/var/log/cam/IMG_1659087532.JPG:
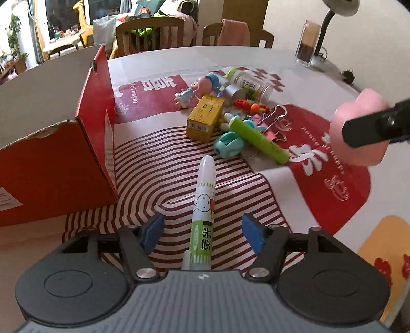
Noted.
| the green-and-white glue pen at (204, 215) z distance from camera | 14.9 centimetres |
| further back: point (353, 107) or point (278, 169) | point (278, 169) |
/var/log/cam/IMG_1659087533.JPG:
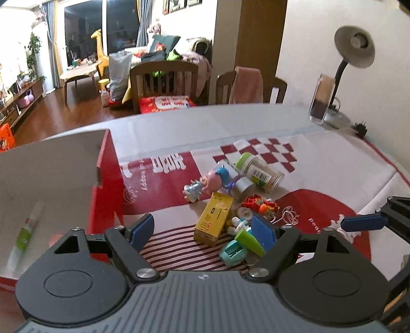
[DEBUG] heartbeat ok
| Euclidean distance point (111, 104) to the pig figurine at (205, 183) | 239.1 centimetres |
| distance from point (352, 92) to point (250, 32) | 168.3 centimetres |
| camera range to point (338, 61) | 65.5 centimetres |
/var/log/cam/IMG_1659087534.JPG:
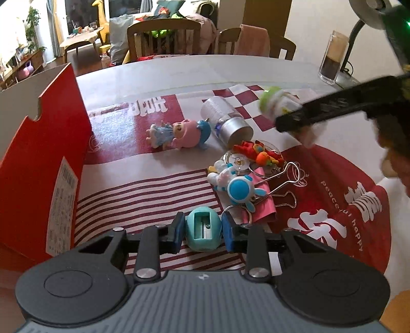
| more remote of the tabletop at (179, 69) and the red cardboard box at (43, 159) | the tabletop |
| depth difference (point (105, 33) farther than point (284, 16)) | 126.8 centimetres |
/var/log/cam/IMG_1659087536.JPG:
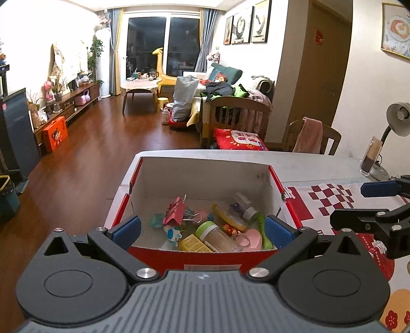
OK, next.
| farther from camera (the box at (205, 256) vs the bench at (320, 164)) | the bench |
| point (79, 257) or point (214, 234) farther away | point (214, 234) |
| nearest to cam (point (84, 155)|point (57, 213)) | point (57, 213) |
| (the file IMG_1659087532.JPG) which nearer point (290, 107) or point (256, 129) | point (256, 129) |
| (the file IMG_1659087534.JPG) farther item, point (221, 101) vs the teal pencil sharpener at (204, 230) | point (221, 101) |
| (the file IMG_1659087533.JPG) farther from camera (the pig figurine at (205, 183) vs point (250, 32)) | point (250, 32) |
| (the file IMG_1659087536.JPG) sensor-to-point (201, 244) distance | 30.9 centimetres |
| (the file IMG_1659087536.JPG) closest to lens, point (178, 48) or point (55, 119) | point (55, 119) |
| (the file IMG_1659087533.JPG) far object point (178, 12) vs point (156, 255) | point (178, 12) |
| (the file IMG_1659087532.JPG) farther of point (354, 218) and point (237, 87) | point (237, 87) |
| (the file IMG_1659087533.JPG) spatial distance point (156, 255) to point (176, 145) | 24.7 centimetres |
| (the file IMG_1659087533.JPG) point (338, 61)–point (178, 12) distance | 283.2 centimetres |
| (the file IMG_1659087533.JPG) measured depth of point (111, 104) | 216.1 centimetres |
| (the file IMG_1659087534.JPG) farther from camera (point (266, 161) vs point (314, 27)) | point (314, 27) |
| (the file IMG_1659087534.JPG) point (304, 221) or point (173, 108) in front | point (304, 221) |
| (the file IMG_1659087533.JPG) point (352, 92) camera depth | 61.6 centimetres |
